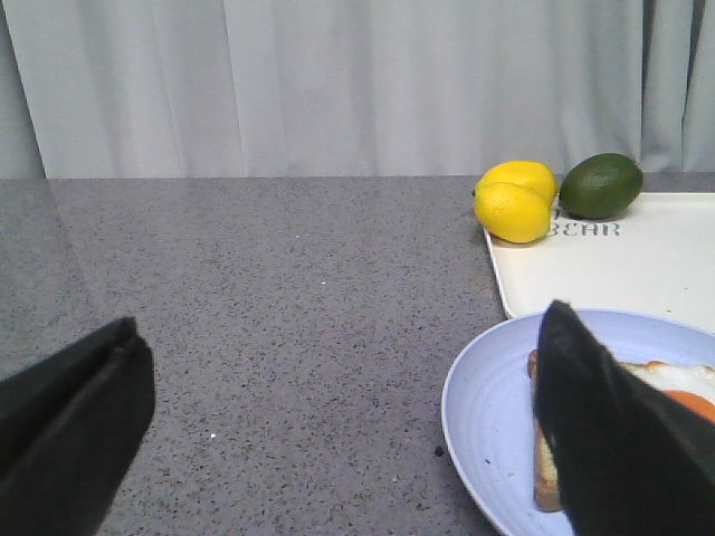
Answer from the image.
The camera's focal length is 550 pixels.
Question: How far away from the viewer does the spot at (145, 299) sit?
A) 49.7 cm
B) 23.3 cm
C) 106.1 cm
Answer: A)

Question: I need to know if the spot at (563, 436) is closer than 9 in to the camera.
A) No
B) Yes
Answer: B)

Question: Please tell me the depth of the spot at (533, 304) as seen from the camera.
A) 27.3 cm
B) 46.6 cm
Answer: B)

